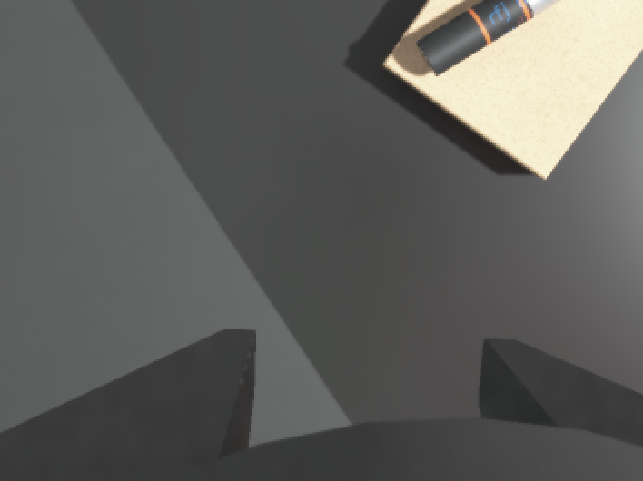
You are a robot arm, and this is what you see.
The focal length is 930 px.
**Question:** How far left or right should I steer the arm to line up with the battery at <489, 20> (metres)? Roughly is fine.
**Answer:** About 0.05 metres to the right, I think.

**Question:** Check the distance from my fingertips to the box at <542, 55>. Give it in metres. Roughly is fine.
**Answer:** Around 0.21 metres to the box at <542, 55>.

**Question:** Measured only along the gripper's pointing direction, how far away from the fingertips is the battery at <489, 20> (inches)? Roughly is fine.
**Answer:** 7 inches more.

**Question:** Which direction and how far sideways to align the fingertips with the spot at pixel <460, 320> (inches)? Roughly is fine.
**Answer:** About 2 inches to the right, I think.

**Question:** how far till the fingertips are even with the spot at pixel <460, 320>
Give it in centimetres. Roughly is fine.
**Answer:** 20 centimetres along the approach axis.

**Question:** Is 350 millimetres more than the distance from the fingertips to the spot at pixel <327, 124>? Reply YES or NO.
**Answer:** YES.

